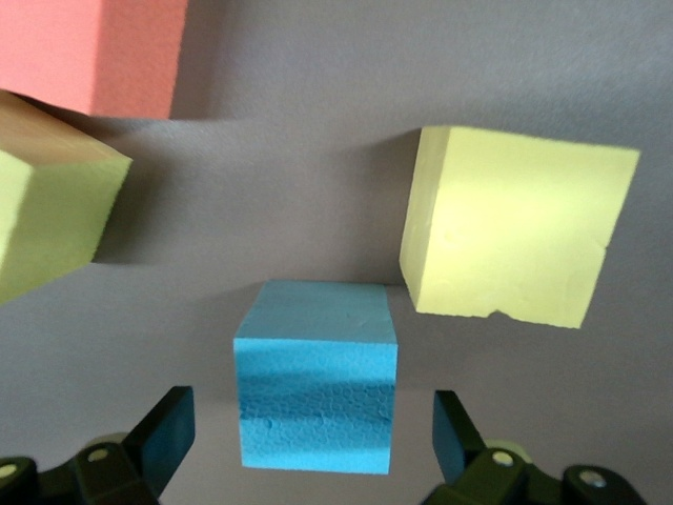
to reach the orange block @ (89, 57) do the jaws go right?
no
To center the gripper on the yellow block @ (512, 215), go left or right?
right
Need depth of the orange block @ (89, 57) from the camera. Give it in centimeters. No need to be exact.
12 cm
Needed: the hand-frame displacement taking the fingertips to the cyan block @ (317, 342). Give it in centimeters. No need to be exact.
right by 0 cm, up by 3 cm and back by 2 cm
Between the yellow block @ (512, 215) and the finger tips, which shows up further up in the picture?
the yellow block @ (512, 215)
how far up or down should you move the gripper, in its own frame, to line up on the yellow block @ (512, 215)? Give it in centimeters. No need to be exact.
up by 8 cm
